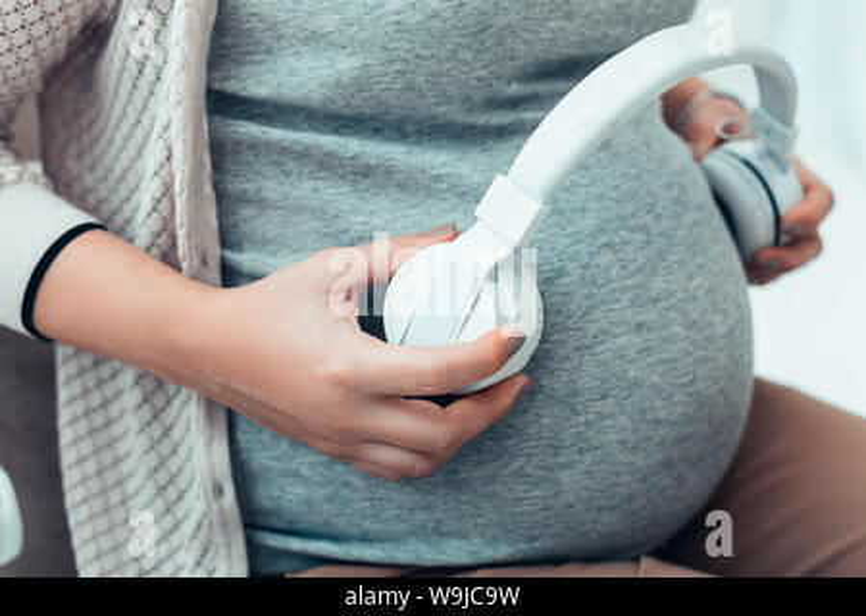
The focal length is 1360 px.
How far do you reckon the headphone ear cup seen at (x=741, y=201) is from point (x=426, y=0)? Estimated: 22.8 cm.
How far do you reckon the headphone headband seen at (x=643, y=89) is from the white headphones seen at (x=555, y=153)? Estimated: 4.2 cm.
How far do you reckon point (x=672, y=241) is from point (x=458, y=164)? Estimated: 11.1 cm.
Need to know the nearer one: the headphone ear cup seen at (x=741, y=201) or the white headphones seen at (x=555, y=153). Should be the white headphones.
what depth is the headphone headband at The headphone headband sits about 52.5 cm away.
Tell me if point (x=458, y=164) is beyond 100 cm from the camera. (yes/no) No.
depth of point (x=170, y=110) Its depth is about 59.8 cm.
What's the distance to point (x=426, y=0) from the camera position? Looks like 60.1 cm.
